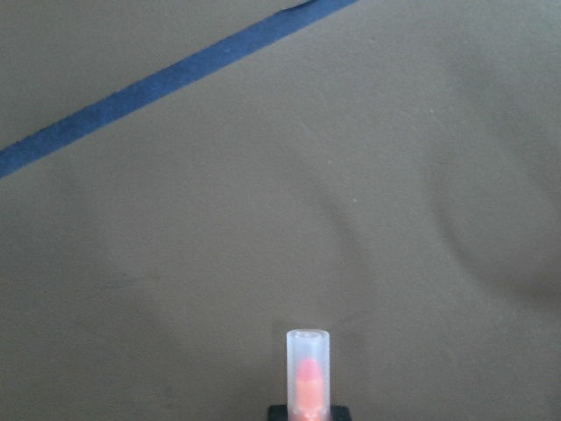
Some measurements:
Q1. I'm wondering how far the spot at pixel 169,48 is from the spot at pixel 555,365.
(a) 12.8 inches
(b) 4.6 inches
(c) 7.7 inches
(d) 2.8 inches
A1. c

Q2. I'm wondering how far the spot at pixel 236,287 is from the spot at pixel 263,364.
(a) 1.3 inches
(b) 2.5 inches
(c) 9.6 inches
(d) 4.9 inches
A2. a

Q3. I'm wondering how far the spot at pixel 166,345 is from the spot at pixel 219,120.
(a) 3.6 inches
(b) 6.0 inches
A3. a

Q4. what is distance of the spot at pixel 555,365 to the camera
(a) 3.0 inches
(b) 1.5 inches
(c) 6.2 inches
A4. c

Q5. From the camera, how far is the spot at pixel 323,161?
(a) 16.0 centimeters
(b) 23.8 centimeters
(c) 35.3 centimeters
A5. a

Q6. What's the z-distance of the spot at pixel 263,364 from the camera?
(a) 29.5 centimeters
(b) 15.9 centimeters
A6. b

